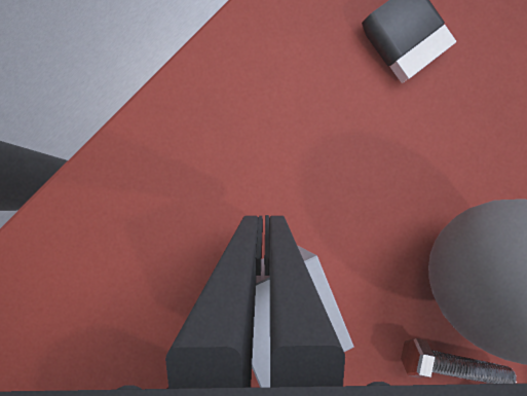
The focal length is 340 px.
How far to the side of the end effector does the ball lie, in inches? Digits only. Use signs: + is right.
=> +3.5
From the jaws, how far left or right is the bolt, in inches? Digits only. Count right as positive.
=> +3.5
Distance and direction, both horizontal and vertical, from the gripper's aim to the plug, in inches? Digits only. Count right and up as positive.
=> +2.8, +3.2
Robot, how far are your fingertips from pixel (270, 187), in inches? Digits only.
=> 1.0
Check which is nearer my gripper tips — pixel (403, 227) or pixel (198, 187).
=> pixel (198, 187)
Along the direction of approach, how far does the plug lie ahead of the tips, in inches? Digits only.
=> 1.9
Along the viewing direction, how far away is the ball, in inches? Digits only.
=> 4.5
